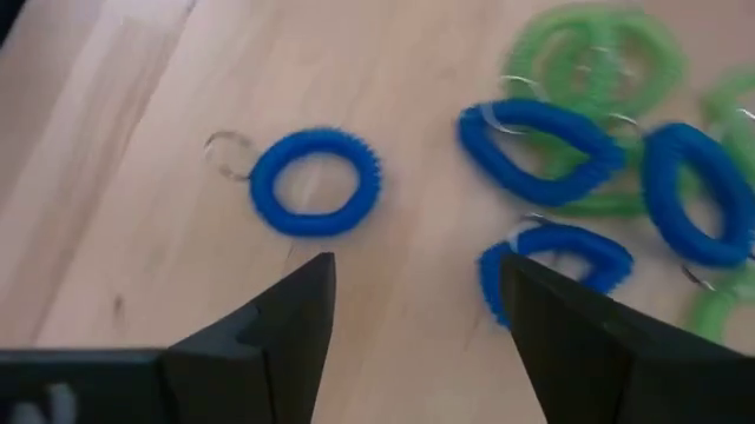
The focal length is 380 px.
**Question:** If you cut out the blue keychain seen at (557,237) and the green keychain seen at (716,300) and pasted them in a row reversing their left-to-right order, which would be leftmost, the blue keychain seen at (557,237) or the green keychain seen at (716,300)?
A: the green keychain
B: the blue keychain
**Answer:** A

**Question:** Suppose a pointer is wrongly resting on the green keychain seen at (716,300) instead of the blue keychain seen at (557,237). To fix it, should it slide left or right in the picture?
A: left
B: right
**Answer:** A

